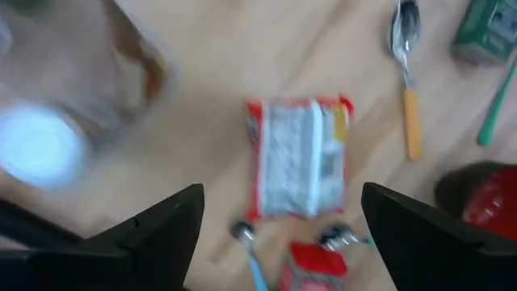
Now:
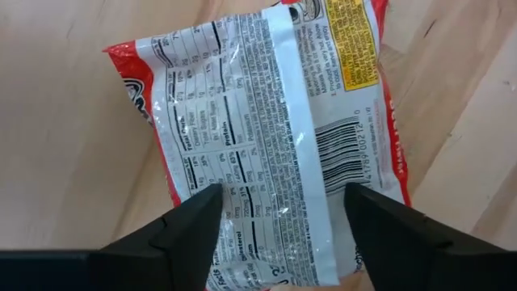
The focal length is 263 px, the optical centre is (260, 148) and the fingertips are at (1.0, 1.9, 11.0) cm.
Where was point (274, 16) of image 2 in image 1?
[316, 110]
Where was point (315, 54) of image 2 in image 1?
[328, 127]
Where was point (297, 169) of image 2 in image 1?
[311, 165]
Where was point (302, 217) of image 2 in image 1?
[308, 183]
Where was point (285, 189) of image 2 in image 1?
[305, 171]
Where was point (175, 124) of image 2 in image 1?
[270, 140]
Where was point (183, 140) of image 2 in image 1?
[271, 147]
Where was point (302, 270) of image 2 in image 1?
[303, 203]
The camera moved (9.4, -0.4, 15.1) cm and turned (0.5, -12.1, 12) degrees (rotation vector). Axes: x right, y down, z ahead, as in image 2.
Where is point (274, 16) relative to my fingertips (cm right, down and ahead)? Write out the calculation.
Match in image 1: (316, 110)
Lens distortion: small
Without the rotation = (316, 110) rotated by (-0.5, 12.1, -12) degrees = (367, 92)
Shift in x = 367 - 274 = 93 px
Pixels from centre = 367 - 260 = 107 px
Depth = (focal length × move right - pixels from centre × move ahead) / shift = (263 × 9.4 - 107 × 15.1) / 93 = (2472.2 - 1615.7) / 93 = 856.5 / 93 = 9.2 cm
Right of the camera = (x - centre x) × depth / focal length = (274 - 260) × 9.2 / 263 = 0.5 cm
Down from the camera = (y - centre y) × depth / focal length = (16 - 148) × 9.2 / 263 = -4.6 cm
Offset = (right, down, depth) - fingertips = (0.5, -4.6, 9.2) - (1.0, 1.9, 11.0) = (-0.5, -6.5, -1.8) cm
Would closing now pinch that exact spot? no
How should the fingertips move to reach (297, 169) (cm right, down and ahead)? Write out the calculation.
Match in image 1: (311, 165)
Lens distortion: small
Without the rotation = (311, 165) rotated by (-0.5, 12.1, -12) degrees = (375, 151)
Shift in x = 375 - 297 = 78 px
Pixels from centre = 375 - 260 = 115 px
Depth = (focal length × move right - pixels from centre × move ahead) / shift = (263 × 9.4 - 115 × 15.1) / 78 = (2472.2 - 1736.5) / 78 = 735.7 / 78 = 9.4 cm
Right of the camera = (x - centre x) × depth / focal length = (297 - 260) × 9.4 / 263 = 1.3 cm
Down from the camera = (y - centre y) × depth / focal length = (169 - 148) × 9.4 / 263 = 0.8 cm
Offset = (right, down, depth) - fingertips = (1.3, 0.8, 9.4) - (1.0, 1.9, 11.0) = (0.3, -1.1, -1.6) cm
Would closing now pinch that exact spot? maybe
